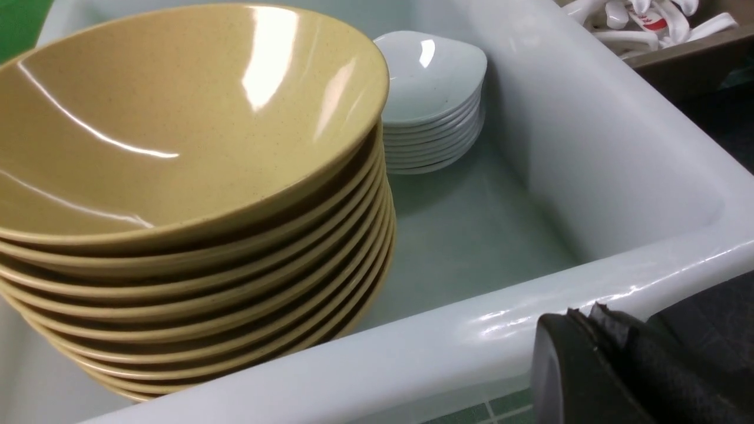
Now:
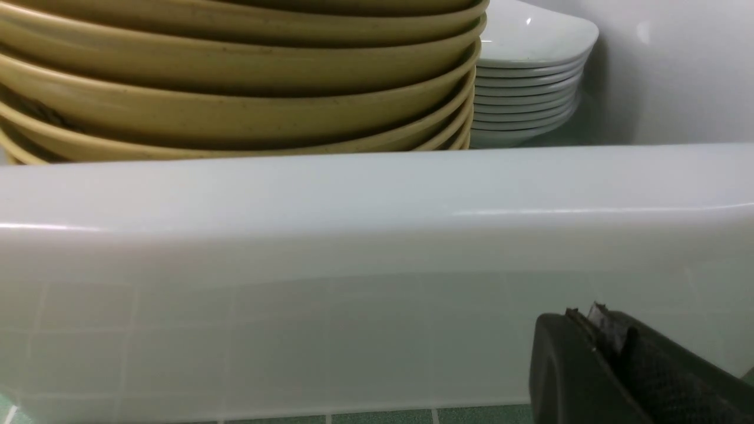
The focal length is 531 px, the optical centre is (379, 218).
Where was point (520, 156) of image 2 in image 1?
[416, 330]
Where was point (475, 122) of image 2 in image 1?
[404, 163]
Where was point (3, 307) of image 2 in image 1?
out of view
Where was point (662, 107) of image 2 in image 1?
[544, 129]
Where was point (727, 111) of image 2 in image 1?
[585, 145]
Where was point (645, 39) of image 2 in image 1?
[522, 69]
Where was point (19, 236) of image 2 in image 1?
out of view
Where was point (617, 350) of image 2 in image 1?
on the gripper
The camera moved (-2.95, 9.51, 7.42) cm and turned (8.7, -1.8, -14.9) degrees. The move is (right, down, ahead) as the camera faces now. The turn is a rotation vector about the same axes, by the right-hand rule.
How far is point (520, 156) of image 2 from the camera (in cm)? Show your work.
Same point in image 1: (416, 330)
Lens distortion: small
With the camera's turn undone = (416, 330) rotated by (-8.7, 1.8, 14.9) degrees = (392, 425)
Disparity in y = 425 - 156 = 269 px
Pixels from centre = 425 - 218 = 207 px
Depth = (focal length * move down - pixels from centre * move ahead) / disparity = (531 * 9.51 - 207 * 7.42) / 269 = (5049.81 - 1535.94) / 269 = 3513.87 / 269 = 13.1 cm
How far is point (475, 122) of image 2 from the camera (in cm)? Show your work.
Same point in image 1: (404, 163)
Lens distortion: small
With the camera's turn undone = (404, 163) rotated by (-8.7, 1.8, 14.9) degrees = (423, 253)
Disparity in y = 253 - 122 = 131 px
Pixels from centre = 253 - 218 = 35 px
Depth = (focal length * move down - pixels from centre * move ahead) / disparity = (531 * 9.51 - 35 * 7.42) / 131 = (5049.81 - 259.7) / 131 = 4790.11 / 131 = 36.6 cm
